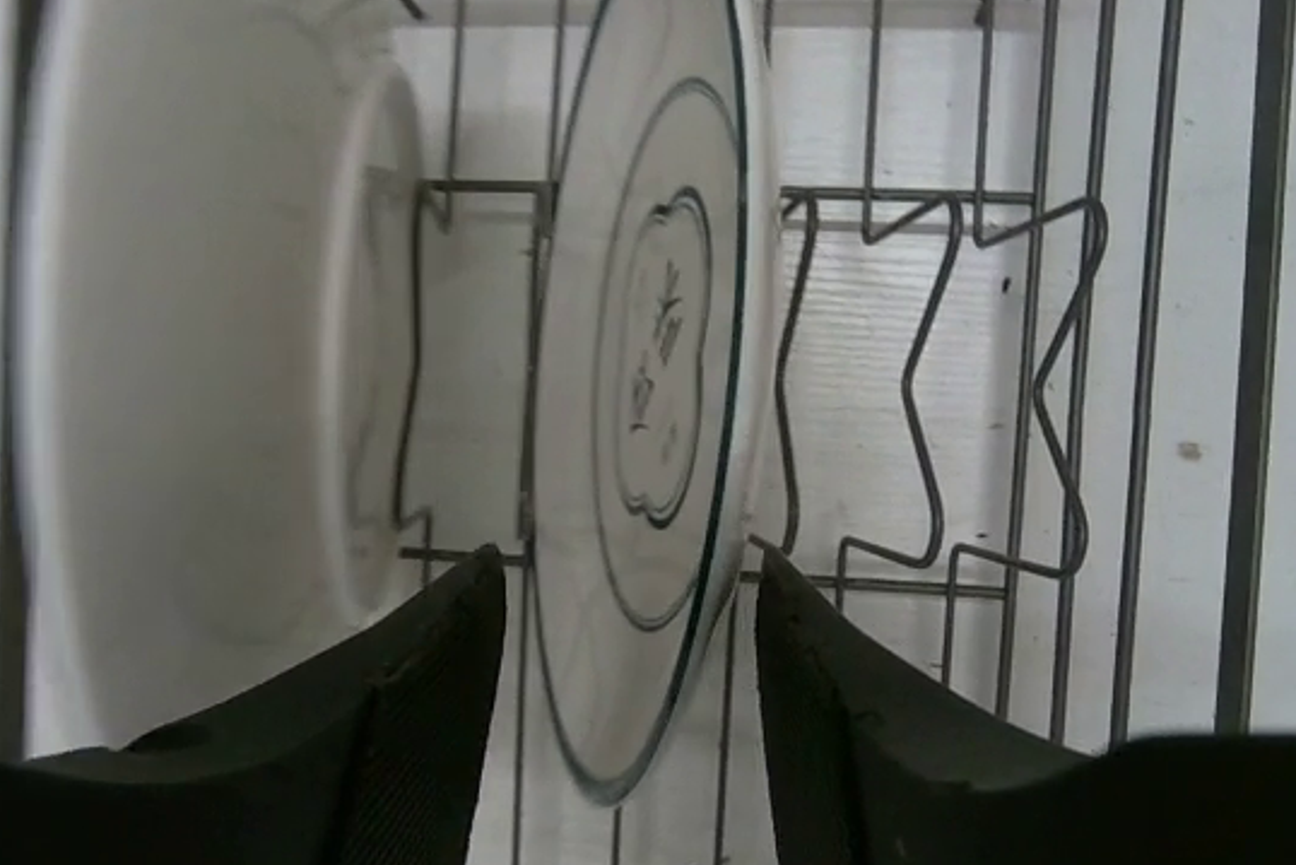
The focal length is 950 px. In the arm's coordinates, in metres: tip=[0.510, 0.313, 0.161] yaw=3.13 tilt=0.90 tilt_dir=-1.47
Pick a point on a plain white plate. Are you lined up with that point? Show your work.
Plain white plate: at (210, 307)
Going straight down, the gripper lands at: (713, 523)
Error right in the image ≈ -0.052 m
Error up in the image ≈ 0.037 m
Image right, in the arm's axes = (cos(yaw), sin(yaw)) = (cos(3.13), sin(3.13)) = (-1.000, 0.012)
Image up, in the arm's axes = (-sin(yaw), cos(yaw)) = (-0.012, -1.000)
Move = error right * image right + error up * image up = -0.052 * (-1.000, 0.012) + 0.037 * (-0.012, -1.000) = (0.052, -0.038) m
Target = tip + move = (0.510, 0.313) + (0.052, -0.038) = (0.562, 0.275) m
Length of the move = sqrt(0.052^2 + (-0.038)^2) = 0.064 m
Lined up (within 0.02 m)? 0.064 >= 0.02, so no
